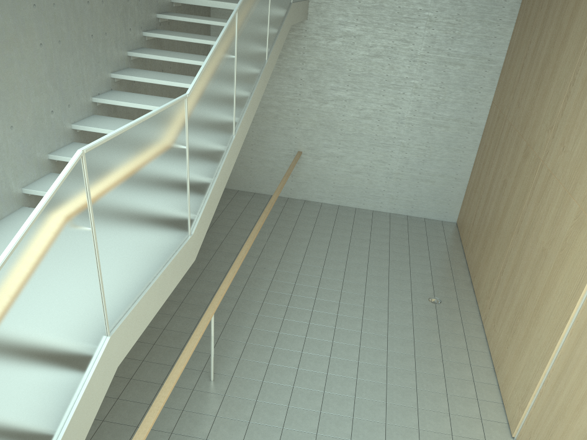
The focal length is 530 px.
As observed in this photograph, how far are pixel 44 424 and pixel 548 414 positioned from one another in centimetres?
391

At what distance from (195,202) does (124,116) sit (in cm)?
275

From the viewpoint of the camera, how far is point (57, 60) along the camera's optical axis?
529 centimetres

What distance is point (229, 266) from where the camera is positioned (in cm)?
766

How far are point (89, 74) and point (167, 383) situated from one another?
3463 mm

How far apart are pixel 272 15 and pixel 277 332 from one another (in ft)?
11.5

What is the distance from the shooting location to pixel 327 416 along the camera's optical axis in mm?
4829

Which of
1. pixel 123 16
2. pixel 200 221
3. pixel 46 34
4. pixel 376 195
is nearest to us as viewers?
pixel 200 221

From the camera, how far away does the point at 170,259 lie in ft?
12.9

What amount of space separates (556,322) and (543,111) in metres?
2.88

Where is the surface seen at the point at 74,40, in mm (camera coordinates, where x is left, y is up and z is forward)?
(2024, 1576, 5567)

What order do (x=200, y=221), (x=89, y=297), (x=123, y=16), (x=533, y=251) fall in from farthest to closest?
(x=123, y=16), (x=533, y=251), (x=200, y=221), (x=89, y=297)

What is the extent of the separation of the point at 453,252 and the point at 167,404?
228 inches

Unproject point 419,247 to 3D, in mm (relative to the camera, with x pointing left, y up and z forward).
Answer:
(-2073, -450, 8972)

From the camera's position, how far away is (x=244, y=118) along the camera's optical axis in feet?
19.1

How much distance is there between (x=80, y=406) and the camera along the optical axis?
263 centimetres

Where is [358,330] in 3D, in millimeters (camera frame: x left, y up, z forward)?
(-803, -1309, 6364)

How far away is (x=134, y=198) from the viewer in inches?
127

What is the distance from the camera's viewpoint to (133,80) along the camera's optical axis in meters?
6.32

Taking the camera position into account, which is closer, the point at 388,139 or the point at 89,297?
the point at 89,297

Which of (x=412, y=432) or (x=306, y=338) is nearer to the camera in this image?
(x=412, y=432)

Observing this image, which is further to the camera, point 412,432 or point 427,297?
point 427,297

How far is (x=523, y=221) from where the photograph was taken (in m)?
6.21
